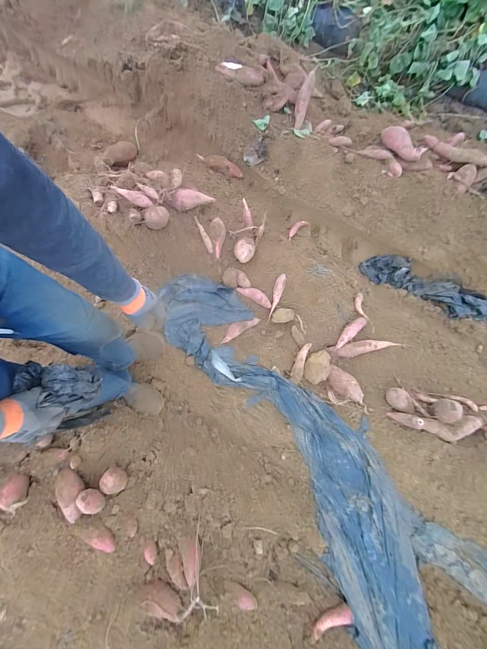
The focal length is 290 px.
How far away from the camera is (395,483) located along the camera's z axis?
1143mm

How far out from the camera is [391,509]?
3.698 ft

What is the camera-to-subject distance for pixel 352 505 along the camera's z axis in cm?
115.9

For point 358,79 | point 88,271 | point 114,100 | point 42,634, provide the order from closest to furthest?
1. point 88,271
2. point 42,634
3. point 114,100
4. point 358,79

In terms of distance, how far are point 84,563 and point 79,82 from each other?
89.23 inches

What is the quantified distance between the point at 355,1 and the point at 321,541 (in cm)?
263.6

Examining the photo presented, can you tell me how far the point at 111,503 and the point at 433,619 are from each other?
1.210 m

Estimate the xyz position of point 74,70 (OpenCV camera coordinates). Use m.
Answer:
(-0.971, -1.466, 1.556)

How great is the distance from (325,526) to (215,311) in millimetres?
916

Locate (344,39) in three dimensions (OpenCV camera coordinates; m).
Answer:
(0.591, -1.696, 1.677)

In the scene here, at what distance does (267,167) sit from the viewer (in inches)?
57.26

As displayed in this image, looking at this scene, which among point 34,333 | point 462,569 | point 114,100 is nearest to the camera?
point 34,333

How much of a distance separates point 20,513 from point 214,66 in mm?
1953

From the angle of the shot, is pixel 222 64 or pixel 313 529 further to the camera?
pixel 222 64

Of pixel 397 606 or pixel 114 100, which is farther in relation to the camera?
pixel 114 100

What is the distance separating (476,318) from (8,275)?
5.560 ft

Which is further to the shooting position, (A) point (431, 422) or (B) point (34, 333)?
(A) point (431, 422)

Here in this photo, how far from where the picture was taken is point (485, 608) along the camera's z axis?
1.183 m

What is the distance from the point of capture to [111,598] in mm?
976

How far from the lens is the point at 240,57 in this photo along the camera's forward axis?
1.286 metres

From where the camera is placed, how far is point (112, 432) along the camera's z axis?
1.042 meters

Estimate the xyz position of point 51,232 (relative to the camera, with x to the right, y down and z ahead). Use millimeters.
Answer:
(-246, -119, 353)

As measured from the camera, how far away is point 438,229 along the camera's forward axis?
1.326 metres
